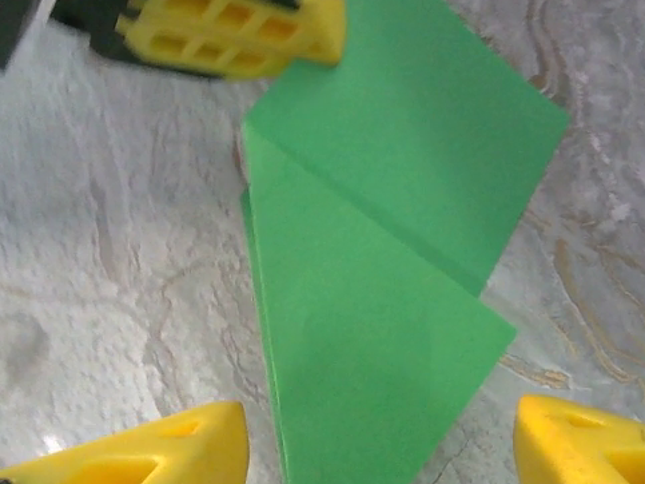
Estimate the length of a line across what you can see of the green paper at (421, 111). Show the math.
Actual size: about 8.7 cm
Opposite edges: (344, 53), (531, 194)
Size in pixels = sqrt((531 - 344)^2 + (194 - 53)^2) = 234 px
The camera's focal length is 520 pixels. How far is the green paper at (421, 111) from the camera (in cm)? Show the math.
Distance = focal length * actual size / size in pixels = 520 * 8.7 / 234 = 19.3 cm
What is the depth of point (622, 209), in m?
0.198
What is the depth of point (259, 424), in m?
0.168
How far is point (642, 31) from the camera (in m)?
0.237
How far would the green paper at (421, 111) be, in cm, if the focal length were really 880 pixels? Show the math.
Distance = focal length * actual size / size in pixels = 880 * 8.7 / 234 = 32.7 cm
